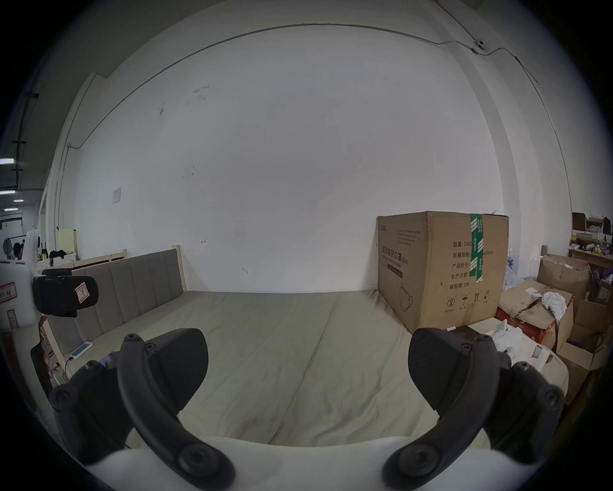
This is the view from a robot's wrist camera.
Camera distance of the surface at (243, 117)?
~1111 mm

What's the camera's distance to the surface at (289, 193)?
~1159 mm

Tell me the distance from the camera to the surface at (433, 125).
~1000 mm

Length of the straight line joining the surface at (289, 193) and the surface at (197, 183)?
~750 mm

